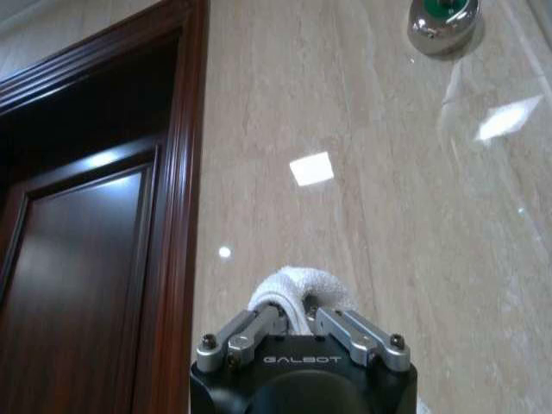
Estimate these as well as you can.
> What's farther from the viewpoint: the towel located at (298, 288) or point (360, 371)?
The towel located at (298, 288)
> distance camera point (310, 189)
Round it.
0.40 meters
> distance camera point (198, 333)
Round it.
0.38 meters
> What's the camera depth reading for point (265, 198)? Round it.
0.42 meters
